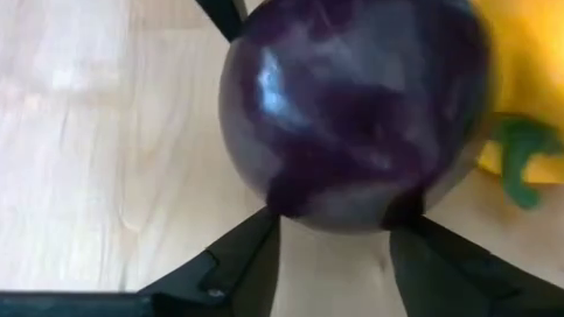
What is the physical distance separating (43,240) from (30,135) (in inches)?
1.67

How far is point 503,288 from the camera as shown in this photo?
0.197 feet

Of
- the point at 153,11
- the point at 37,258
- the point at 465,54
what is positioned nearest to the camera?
the point at 465,54

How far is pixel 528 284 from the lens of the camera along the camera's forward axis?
0.200 ft

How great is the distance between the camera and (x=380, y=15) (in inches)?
2.56

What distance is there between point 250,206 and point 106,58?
91mm

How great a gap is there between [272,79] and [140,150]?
0.088 meters

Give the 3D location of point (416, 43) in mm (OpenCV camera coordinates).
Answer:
(24, -20, 65)

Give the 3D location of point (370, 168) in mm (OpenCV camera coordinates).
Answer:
(17, 2, 70)

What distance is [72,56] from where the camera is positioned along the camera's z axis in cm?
16.2

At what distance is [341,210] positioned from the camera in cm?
7.9

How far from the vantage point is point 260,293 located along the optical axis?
0.081 meters

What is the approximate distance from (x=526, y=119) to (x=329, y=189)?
0.069 metres

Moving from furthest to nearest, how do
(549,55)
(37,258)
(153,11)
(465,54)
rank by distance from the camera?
1. (153,11)
2. (37,258)
3. (549,55)
4. (465,54)

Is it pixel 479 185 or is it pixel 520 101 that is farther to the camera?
pixel 479 185

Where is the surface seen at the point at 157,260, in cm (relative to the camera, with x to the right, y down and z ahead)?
(-4.0, 3.3, 12.3)

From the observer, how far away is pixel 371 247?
0.419 feet

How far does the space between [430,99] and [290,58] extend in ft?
0.086

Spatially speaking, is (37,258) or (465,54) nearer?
(465,54)

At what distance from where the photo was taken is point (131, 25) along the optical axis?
173 mm

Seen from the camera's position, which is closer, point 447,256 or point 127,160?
point 447,256

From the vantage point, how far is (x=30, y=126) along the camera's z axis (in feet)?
0.473
